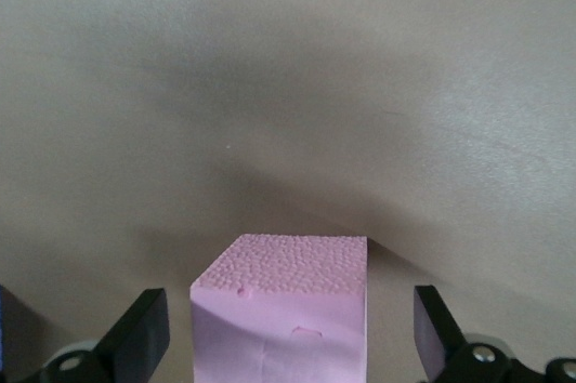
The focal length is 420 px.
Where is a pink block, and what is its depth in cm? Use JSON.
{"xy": [279, 303], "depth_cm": 13.7}
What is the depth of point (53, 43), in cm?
20.4
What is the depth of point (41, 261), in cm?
21.6
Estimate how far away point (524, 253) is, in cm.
18.4
